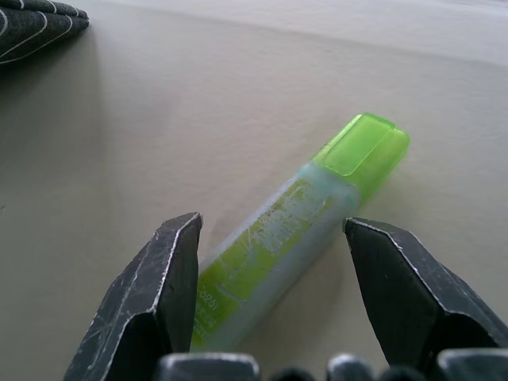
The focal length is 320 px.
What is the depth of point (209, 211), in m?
0.122
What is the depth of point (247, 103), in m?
0.150
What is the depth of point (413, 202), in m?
0.120
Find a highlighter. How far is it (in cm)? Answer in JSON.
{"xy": [298, 225], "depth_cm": 10.4}
